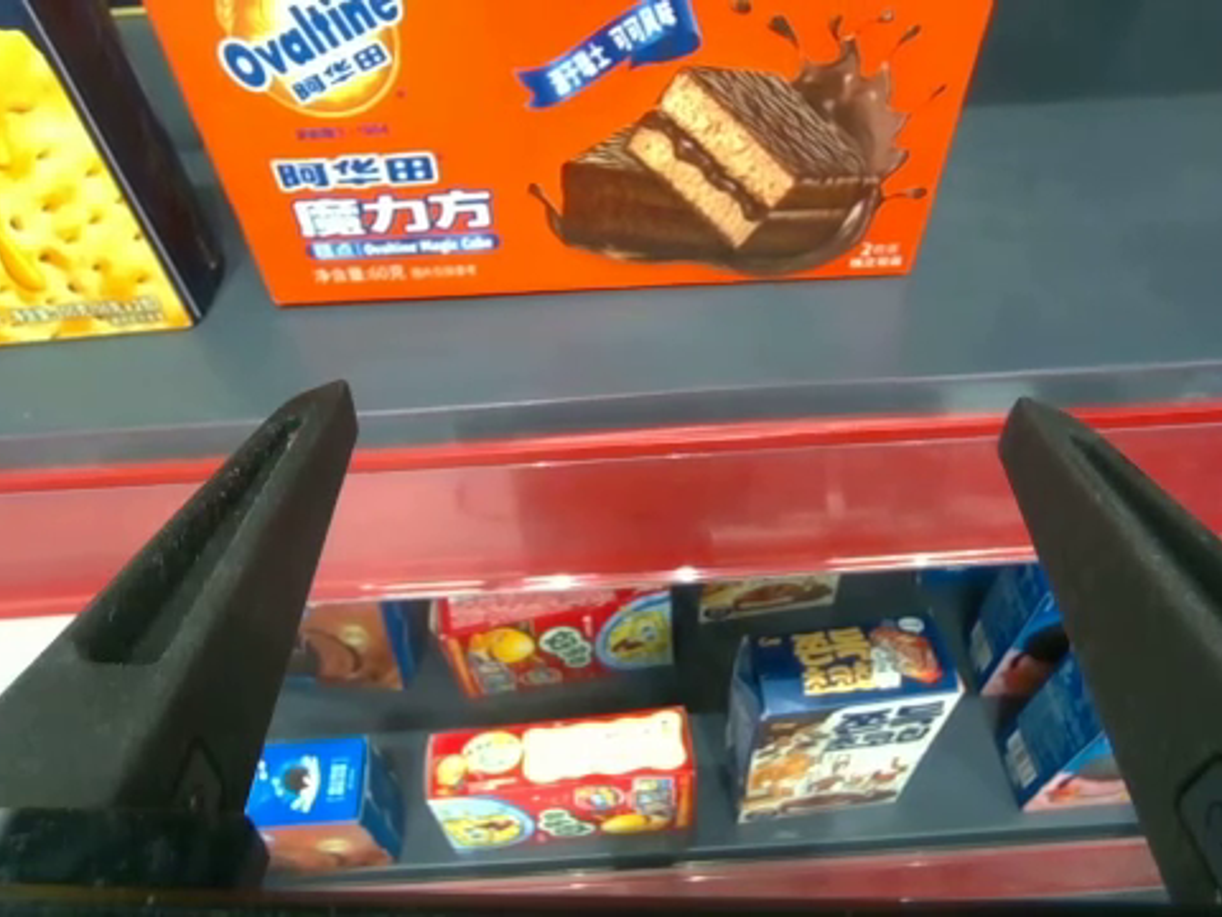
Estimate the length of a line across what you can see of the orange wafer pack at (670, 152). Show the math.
Real span ≈ 17.6 cm
Opposite edges: (210, 152), (948, 152)
Span in pixels = 948 − 210 = 738 px
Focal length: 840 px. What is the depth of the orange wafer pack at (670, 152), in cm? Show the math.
Depth = focal length × real span / span in pixels = 840 × 17.6 / 738 = 20.0 cm
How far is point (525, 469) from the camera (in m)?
0.200
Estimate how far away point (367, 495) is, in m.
0.201
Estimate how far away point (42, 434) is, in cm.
20.3
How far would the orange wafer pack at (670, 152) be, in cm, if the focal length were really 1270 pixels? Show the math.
Depth = focal length × real span / span in pixels = 1270 × 17.6 / 738 = 30.3 cm
